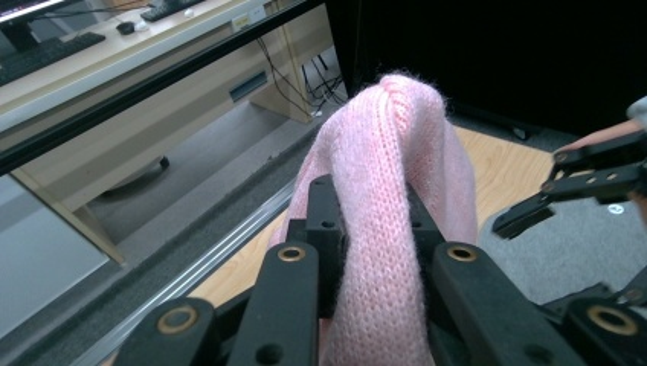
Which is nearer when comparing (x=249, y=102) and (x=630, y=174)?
(x=630, y=174)

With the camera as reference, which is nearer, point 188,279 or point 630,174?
point 630,174

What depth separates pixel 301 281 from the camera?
0.208 feet

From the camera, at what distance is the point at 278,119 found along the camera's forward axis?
6.460ft

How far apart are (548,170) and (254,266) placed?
0.529m

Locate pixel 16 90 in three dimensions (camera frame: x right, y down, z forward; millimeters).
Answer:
(-983, -295, 1050)

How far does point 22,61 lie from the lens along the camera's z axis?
3.981 feet

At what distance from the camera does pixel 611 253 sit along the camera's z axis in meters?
0.442

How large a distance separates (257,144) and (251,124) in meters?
0.224

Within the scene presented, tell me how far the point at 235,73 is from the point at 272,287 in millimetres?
1544

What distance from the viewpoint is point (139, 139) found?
1.278 metres

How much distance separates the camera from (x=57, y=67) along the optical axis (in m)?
1.143

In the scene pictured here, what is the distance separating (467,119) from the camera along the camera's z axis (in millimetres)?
1505

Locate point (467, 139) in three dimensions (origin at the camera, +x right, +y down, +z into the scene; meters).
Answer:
(0.288, -0.088, 0.664)

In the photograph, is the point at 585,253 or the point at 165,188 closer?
the point at 585,253

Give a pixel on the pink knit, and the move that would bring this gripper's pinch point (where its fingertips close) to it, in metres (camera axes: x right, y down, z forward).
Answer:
(389, 200), offset (0.007, -0.003, -0.031)

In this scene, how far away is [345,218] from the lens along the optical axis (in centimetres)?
8.7

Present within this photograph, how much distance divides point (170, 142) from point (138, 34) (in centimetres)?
41.8
